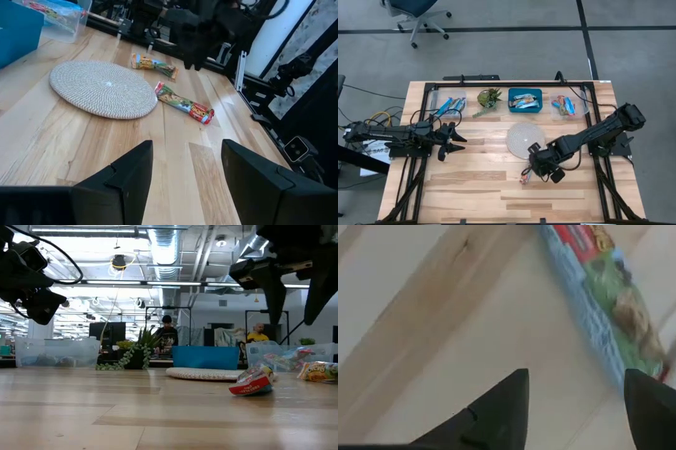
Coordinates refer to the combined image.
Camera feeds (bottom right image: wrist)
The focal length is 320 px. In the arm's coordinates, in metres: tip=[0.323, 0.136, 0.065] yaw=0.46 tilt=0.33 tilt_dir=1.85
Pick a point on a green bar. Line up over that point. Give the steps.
Green bar: pixel (600, 287)
Where the gripper would land: (557, 354)
Error right in the picture ≈ 0.020 m
Error up in the picture ≈ 0.037 m
Picture right, in the arm's axes = (cos(yaw), sin(yaw)) = (cos(0.46), sin(0.46)) = (0.896, 0.444)
Picture up, in the arm's axes = (-sin(yaw), cos(yaw)) = (-0.444, 0.896)
Move = error right * picture right + error up * picture up = 0.020 * (0.896, 0.444) + 0.037 * (-0.444, 0.896) = (0.001, 0.042) m
New position = tip + move = (0.323, 0.136) + (0.001, 0.042) = (0.324, 0.178) m
Length of the move = sqrt(0.001^2 + 0.042^2) = 0.042 m
Lined up to begin with (within 0.02 m)? 0.042 >= 0.02, so no
